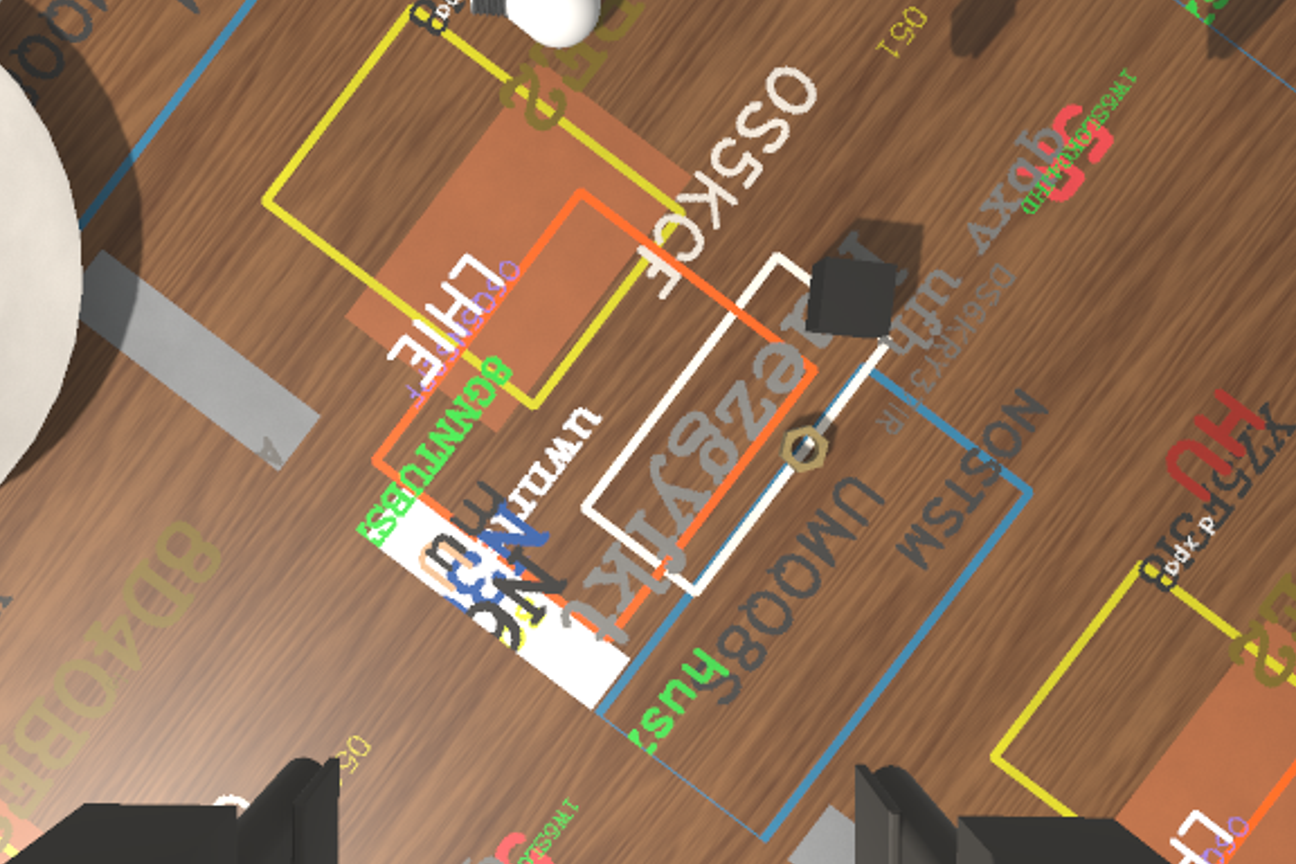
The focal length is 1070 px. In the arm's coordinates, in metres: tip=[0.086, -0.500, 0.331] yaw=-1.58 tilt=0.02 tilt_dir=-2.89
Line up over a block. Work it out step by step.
Block: pixel (851, 298)
Spot straight below the gripper: (595, 550)
Offset right in the image ≈ 0.091 m
Offset up in the image ≈ 0.098 m
Image right, in the arm's axes = (cos(yaw), sin(yaw)) = (cos(-1.58), sin(-1.58)) = (-0.009, -1.000)
Image up, in the arm's axes = (-sin(yaw), cos(yaw)) = (1.000, -0.009)
Move = offset right × image right + offset up × image up = 0.091 × (-0.009, -1.000) + 0.098 × (1.000, -0.009) = (0.097, -0.092) m
New position = tip + move = (0.086, -0.500) + (0.097, -0.092) = (0.183, -0.592) m
Length of the move = √(0.097² + (-0.092)²) = 0.134 m
Already lined up (within 0.02 m)? 0.134 ≥ 0.02, so no
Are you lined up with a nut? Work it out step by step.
Nut: pixel (817, 448)
Spot straight below the gripper: (595, 550)
Offset right in the image ≈ 0.085 m
Offset up in the image ≈ 0.042 m
Image right, in the arm's axes = (cos(yaw), sin(yaw)) = (cos(-1.58), sin(-1.58)) = (-0.009, -1.000)
Image up, in the arm's axes = (-sin(yaw), cos(yaw)) = (1.000, -0.009)
Move = offset right × image right + offset up × image up = 0.085 × (-0.009, -1.000) + 0.042 × (1.000, -0.009) = (0.041, -0.085) m
New position = tip + move = (0.086, -0.500) + (0.041, -0.085) = (0.127, -0.585) m
Length of the move = √(0.041² + (-0.085)²) = 0.094 m
Lined up (within 0.02 m)? 0.094 ≥ 0.02, so no
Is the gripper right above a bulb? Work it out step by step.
Bulb: pixel (543, 1)
Spot straight below the gripper: (595, 550)
Offset right in the image ≈ -0.022 m
Offset up in the image ≈ 0.203 m
Image right, in the arm's axes = (cos(yaw), sin(yaw)) = (cos(-1.58), sin(-1.58)) = (-0.009, -1.000)
Image up, in the arm's axes = (-sin(yaw), cos(yaw)) = (1.000, -0.009)
Move = offset right × image right + offset up × image up = -0.022 × (-0.009, -1.000) + 0.203 × (1.000, -0.009) = (0.203, 0.020) m
New position = tip + move = (0.086, -0.500) + (0.203, 0.020) = (0.289, -0.480) m
Length of the move = √(0.203² + 0.020²) = 0.204 m
Lined up (within 0.02 m)? 0.204 ≥ 0.02, so no
